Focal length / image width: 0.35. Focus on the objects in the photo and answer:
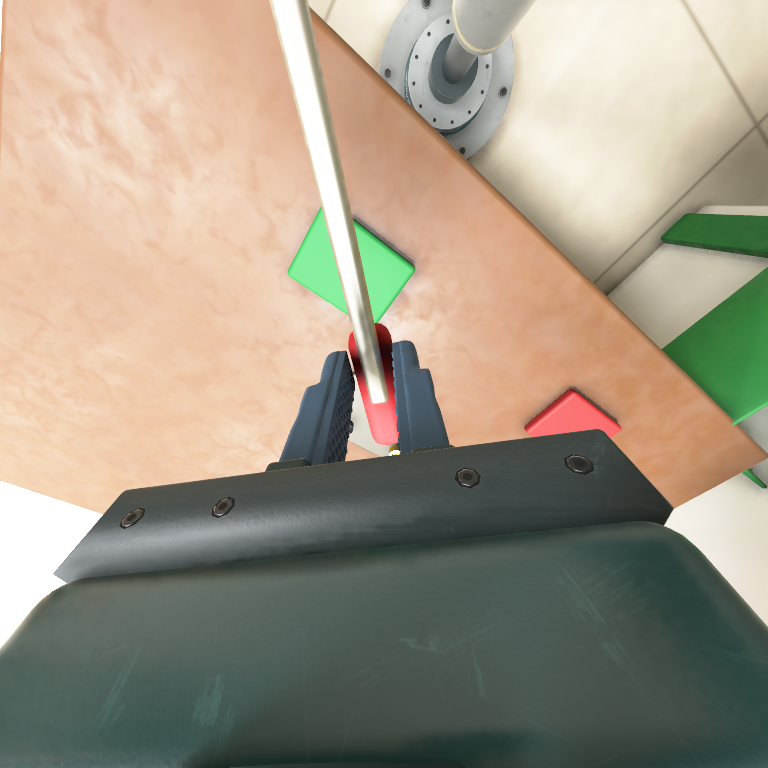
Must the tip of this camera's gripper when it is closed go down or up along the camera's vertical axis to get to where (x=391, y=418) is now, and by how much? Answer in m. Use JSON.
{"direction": "down", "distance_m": 0.030}

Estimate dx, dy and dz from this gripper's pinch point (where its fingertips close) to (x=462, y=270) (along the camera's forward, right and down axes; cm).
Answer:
(23.4, 10.6, -13.5)

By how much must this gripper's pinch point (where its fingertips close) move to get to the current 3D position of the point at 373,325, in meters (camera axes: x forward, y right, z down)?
(-0.018, 0.001, -0.016)

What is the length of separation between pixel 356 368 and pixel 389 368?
0.66 inches

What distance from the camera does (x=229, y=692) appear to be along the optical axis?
37mm

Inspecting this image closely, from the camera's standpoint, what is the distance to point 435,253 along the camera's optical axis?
14.80 inches

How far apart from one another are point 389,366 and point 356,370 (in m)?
0.02

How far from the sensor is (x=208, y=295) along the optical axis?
1.317 ft

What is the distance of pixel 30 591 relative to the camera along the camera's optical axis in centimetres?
238.4

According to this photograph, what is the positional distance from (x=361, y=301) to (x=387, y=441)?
8.6cm

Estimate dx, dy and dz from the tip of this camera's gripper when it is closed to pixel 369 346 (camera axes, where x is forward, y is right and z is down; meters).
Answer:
(-0.015, -0.001, -0.007)

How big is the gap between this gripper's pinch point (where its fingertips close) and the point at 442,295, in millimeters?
285

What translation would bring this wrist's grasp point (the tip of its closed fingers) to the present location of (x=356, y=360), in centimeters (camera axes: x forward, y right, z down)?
(-0.4, -0.8, -0.1)

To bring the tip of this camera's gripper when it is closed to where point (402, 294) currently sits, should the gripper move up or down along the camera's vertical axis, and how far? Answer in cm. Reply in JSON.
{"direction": "up", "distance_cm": 10.9}

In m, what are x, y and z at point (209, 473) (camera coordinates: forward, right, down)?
(0.575, -0.334, 0.171)

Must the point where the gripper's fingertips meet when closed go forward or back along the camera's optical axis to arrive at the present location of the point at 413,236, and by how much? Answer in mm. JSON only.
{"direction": "forward", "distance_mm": 214}

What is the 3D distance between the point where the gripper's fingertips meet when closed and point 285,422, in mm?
402

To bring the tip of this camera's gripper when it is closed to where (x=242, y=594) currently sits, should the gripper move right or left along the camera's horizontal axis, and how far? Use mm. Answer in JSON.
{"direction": "left", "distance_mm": 16}

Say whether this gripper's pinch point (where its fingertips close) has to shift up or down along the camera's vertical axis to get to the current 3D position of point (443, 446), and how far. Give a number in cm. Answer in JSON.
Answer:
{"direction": "down", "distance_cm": 2.7}

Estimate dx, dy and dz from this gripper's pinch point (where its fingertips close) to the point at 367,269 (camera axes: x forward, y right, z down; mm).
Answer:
(216, -15, -130)
